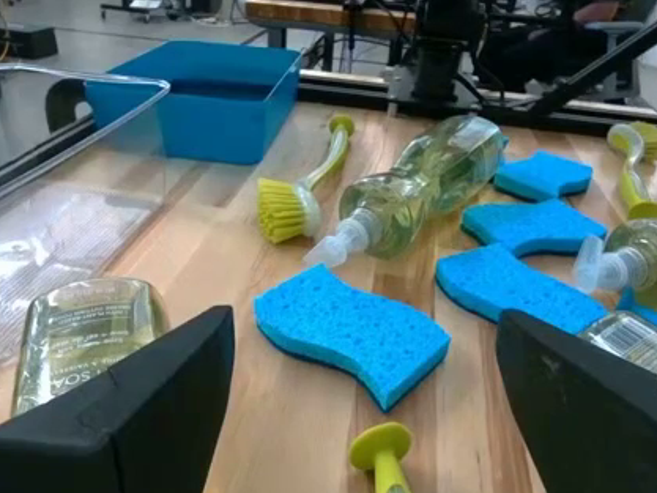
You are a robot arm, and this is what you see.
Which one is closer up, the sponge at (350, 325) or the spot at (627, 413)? Pretty sure it's the spot at (627, 413).
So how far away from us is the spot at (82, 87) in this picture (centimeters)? The camera is 48.2cm from the spot at (82, 87).
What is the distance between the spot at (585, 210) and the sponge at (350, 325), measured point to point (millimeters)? About 313mm, straight-line.
